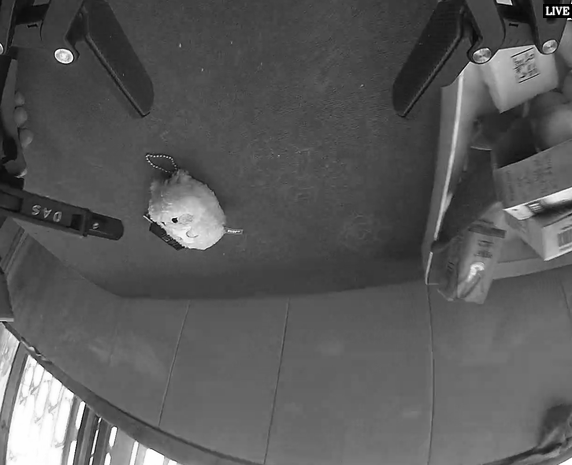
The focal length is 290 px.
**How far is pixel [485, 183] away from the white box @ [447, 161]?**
3.6 centimeters

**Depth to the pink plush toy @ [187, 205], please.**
21.7 centimeters

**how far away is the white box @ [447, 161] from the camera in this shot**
15.0 centimeters

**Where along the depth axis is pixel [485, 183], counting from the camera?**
15.4 centimeters

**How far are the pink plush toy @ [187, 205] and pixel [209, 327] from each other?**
29.0 centimeters

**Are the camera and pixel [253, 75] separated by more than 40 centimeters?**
No

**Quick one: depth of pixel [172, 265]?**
38.6 centimeters

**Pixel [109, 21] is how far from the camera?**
5.6 centimeters

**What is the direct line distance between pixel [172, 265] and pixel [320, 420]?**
28.9 centimeters

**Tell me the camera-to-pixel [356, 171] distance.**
21.3 centimeters

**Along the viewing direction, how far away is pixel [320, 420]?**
29.2 centimeters

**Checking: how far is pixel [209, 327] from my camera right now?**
44.1 centimeters

